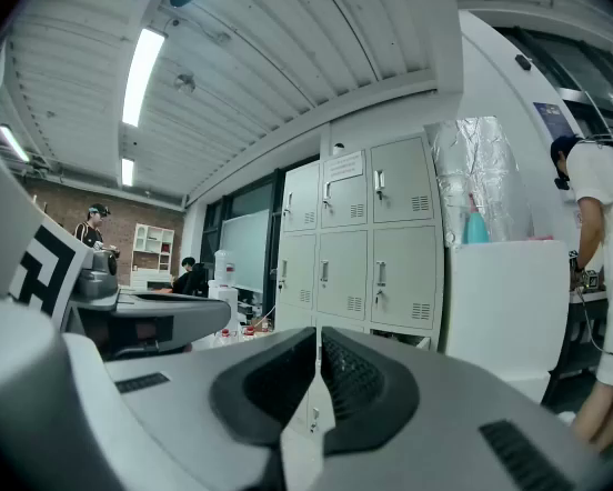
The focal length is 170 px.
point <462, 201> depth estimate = 55 cm
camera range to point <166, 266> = 372 cm
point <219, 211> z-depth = 355 cm
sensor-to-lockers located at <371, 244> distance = 72 cm
